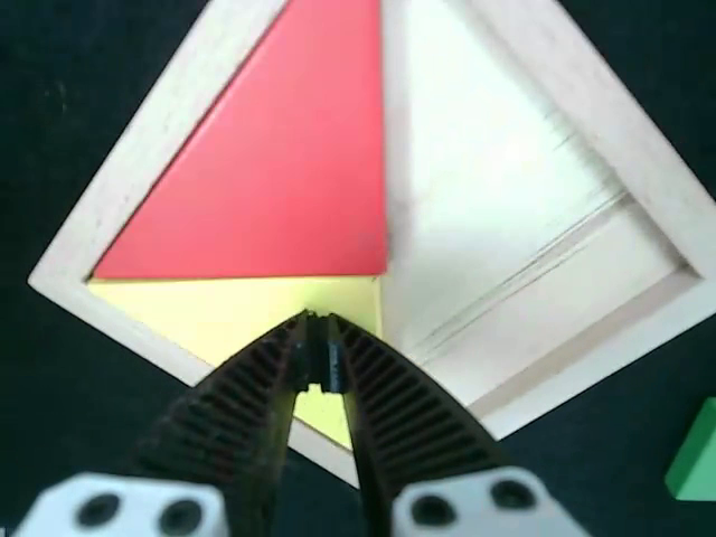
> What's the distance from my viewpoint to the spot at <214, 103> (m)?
Approx. 0.109 meters
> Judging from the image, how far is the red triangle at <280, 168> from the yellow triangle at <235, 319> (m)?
Approx. 0.047 meters
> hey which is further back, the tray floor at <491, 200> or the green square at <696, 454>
The green square
